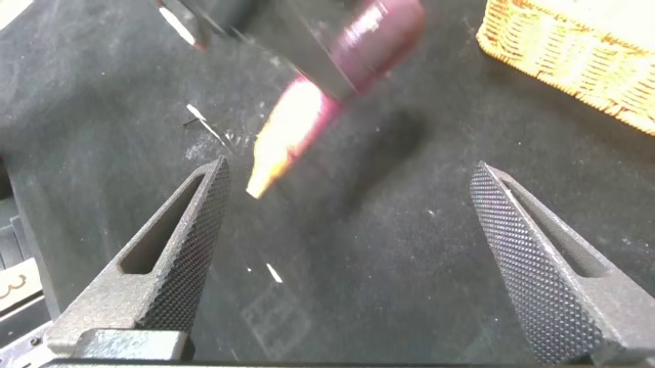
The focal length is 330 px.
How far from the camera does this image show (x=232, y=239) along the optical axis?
0.300 meters

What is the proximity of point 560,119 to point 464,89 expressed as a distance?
0.252 ft

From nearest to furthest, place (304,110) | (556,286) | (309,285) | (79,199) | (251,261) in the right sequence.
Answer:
(556,286), (304,110), (309,285), (251,261), (79,199)

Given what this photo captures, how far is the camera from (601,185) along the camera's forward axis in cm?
23.0

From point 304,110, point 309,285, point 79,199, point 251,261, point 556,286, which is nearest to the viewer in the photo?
point 556,286

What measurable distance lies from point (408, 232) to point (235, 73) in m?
0.262

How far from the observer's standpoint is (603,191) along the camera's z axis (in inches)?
8.99

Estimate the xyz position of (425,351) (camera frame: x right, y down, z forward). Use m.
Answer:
(0.068, 0.112, 0.225)

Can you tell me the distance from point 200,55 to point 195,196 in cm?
34.8

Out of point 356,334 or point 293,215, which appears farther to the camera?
point 293,215

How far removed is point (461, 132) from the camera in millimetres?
275

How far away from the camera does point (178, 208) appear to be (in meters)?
0.113

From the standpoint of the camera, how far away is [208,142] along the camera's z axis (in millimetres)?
350

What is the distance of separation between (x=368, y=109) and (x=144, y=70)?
0.306m

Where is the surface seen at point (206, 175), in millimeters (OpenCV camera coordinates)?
(-45, -5, 125)

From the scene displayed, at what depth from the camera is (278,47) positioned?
17.8 centimetres

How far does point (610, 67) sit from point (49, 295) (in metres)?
0.528

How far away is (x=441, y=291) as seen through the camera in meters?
0.236

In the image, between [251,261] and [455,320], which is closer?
[455,320]

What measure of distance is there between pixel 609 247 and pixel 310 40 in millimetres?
231

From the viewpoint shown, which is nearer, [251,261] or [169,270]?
[169,270]

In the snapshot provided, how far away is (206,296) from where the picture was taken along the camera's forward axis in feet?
0.944

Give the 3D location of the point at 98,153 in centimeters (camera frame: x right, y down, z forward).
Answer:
(-26.9, -4.0, 39.2)
